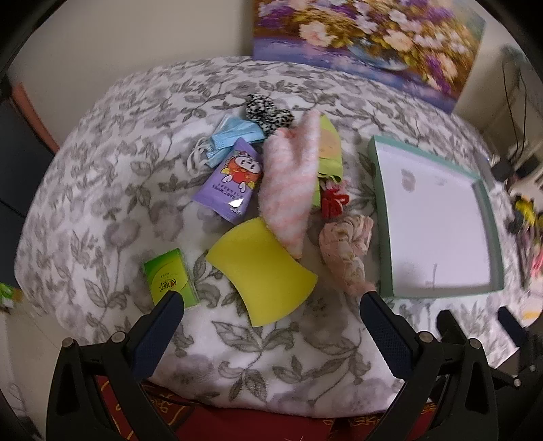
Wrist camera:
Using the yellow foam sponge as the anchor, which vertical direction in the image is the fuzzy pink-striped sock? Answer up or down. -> up
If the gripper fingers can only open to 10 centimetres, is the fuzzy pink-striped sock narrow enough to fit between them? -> yes
